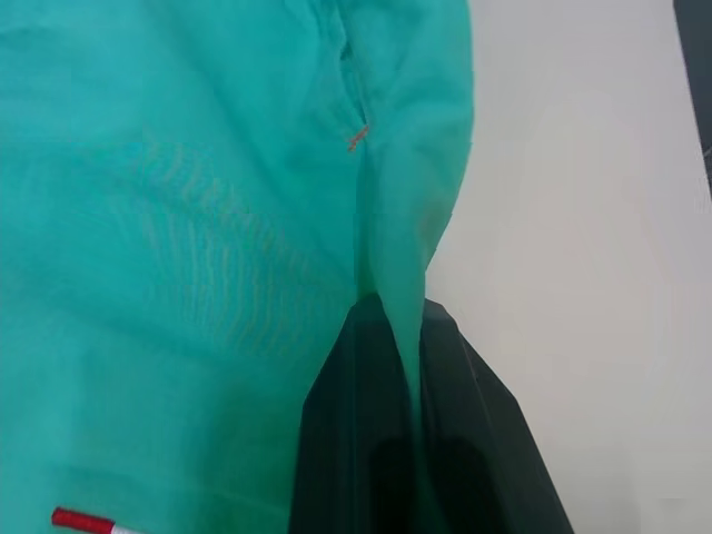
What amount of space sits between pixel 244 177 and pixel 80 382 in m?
0.06

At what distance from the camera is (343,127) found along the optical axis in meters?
0.11

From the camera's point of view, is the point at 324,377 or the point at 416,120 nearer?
the point at 324,377

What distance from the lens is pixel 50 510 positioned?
96mm

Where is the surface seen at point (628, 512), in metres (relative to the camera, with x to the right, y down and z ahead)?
(0.064, 0.058, 0.104)

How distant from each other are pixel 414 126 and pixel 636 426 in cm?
9.4

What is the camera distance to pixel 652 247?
0.407ft

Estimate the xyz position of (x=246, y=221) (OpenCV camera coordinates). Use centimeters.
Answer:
(-2.7, -1.2, 10.7)

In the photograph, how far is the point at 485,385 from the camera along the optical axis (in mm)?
66

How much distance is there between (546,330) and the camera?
0.398 ft

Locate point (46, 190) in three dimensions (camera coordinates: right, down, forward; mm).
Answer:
(-83, -21, 116)

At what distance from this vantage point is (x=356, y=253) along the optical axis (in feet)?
0.32

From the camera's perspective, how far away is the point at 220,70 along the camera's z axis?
12.0 cm

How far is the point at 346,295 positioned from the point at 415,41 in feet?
0.21

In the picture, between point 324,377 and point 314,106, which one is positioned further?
point 314,106

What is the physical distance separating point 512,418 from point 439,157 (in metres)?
0.06

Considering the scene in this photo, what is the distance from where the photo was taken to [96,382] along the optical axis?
102 millimetres

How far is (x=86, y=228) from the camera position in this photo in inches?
4.43

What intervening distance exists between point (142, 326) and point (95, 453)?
0.03 meters
